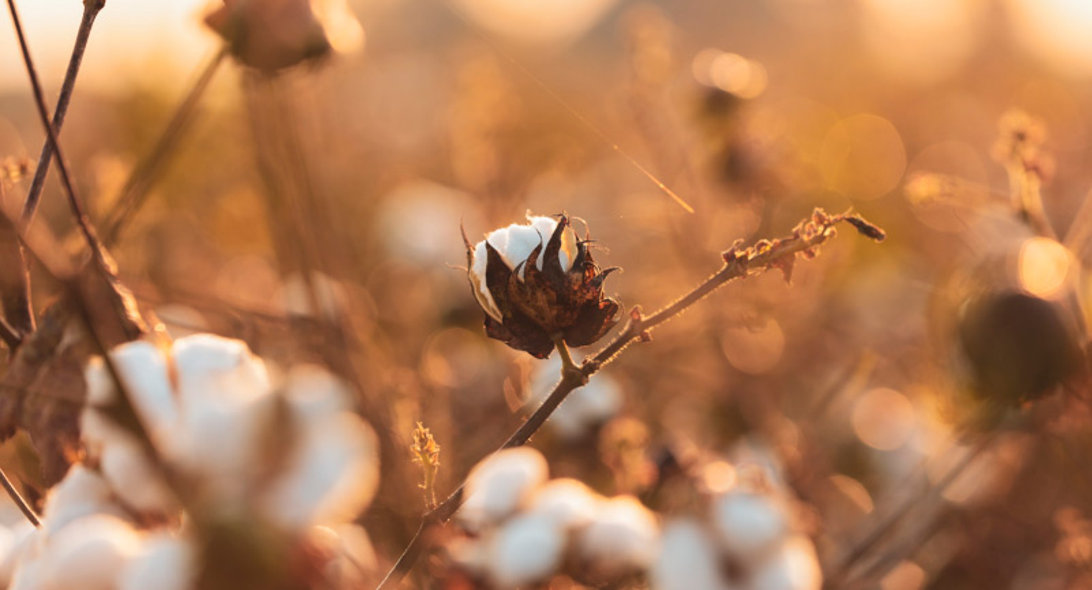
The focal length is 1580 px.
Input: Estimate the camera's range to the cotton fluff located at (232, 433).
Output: 39.1 cm
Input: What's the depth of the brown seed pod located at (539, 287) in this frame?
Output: 42.8 cm
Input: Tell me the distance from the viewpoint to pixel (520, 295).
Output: 43.0 cm
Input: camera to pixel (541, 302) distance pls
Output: 42.9 cm
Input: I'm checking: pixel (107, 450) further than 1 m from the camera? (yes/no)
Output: no
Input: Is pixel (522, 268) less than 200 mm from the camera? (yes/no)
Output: no
